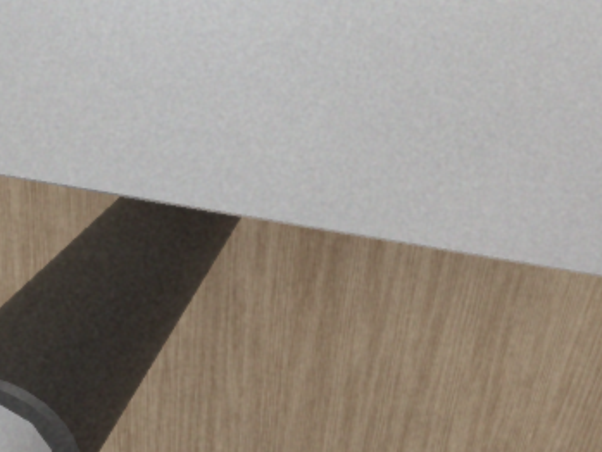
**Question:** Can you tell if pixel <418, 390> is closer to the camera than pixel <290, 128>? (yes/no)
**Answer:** no

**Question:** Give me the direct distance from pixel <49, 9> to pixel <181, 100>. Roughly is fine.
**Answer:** 57 millimeters

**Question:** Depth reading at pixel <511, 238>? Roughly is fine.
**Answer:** 289 millimeters

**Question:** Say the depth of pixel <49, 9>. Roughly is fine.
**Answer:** 284 millimeters

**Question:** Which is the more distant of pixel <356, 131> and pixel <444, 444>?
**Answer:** pixel <444, 444>

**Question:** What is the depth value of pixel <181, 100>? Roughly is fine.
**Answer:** 289 millimeters

